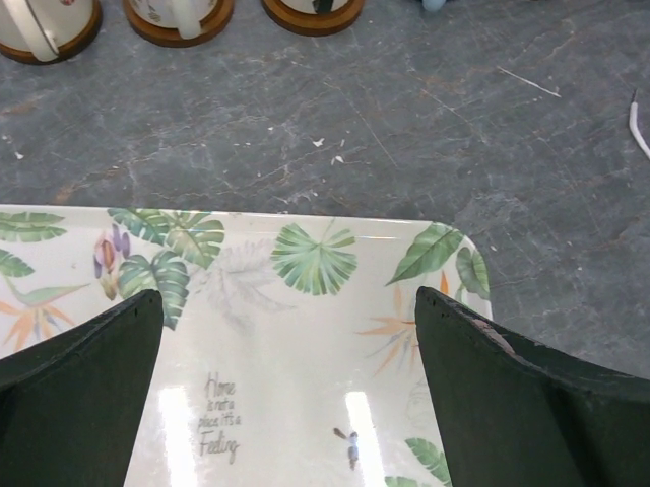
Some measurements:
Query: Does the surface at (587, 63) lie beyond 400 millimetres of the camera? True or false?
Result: True.
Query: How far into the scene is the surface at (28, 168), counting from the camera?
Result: The depth is 36.4 centimetres.
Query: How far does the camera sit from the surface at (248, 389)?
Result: 33.0 centimetres, roughly.
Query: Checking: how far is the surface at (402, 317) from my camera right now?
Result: Roughly 36.5 centimetres.
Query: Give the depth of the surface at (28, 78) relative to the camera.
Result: Around 38.9 centimetres.
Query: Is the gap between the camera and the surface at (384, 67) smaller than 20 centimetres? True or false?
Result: False.
